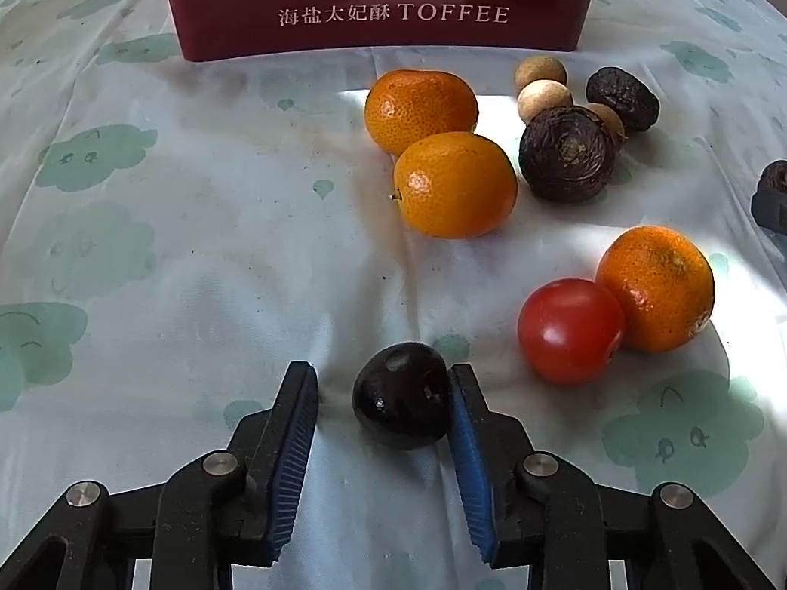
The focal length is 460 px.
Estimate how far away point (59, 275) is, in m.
0.14
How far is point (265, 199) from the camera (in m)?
0.17
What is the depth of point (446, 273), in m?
0.15
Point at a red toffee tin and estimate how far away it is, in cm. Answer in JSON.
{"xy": [376, 9], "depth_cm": 21.3}
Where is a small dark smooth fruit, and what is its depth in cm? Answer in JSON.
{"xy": [401, 394], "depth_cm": 10.7}
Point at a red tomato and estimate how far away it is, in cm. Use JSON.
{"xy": [571, 332], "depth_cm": 11.4}
